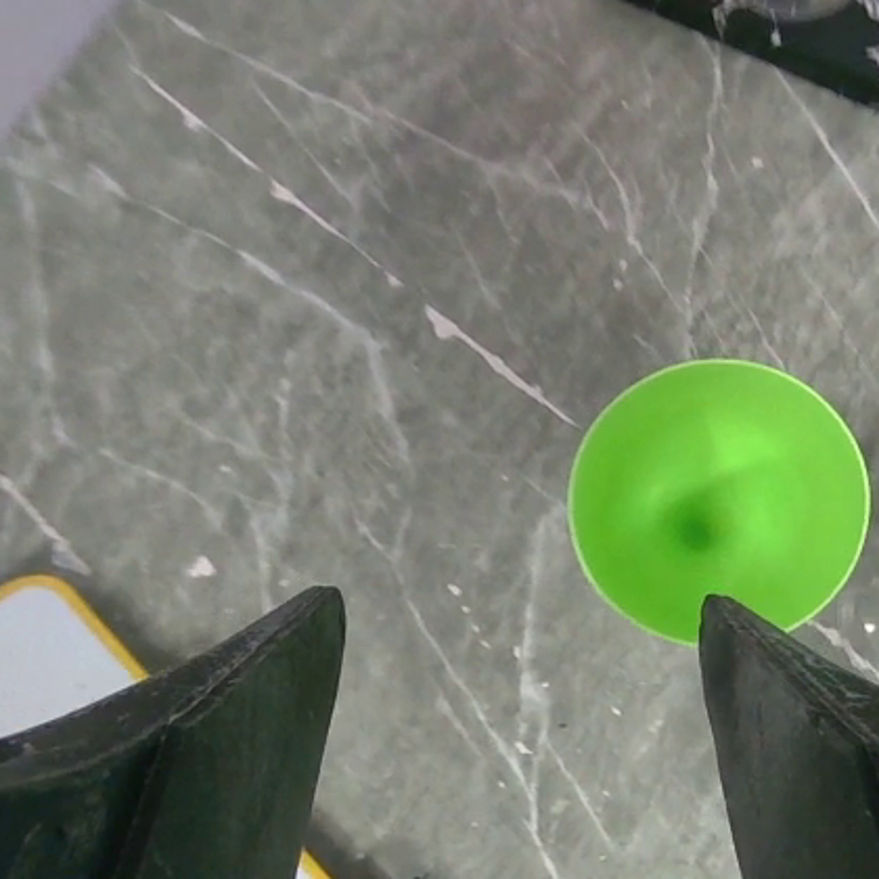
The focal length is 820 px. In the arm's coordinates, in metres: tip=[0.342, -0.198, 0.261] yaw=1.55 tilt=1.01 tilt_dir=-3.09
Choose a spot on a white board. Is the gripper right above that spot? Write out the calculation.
White board: at (24, 658)
Spot straight below the gripper: (604, 617)
Error right in the image ≈ -0.275 m
Error up in the image ≈ -0.021 m
Image right, in the arm's axes = (cos(yaw), sin(yaw)) = (cos(1.55), sin(1.55)) = (0.021, 1.000)
Image up, in the arm's axes = (-sin(yaw), cos(yaw)) = (-1.000, 0.021)
Move = error right × image right + error up × image up = -0.275 × (0.021, 1.000) + (-0.021) × (-1.000, 0.021) = (0.015, -0.275) m
Goal = tip + move = (0.342, -0.198) + (0.015, -0.275) = (0.357, -0.473) m
Length of the move = √(0.015² + (-0.275)²) = 0.275 m
Lined up (within 0.02 m)? 0.275 ≥ 0.02, so no
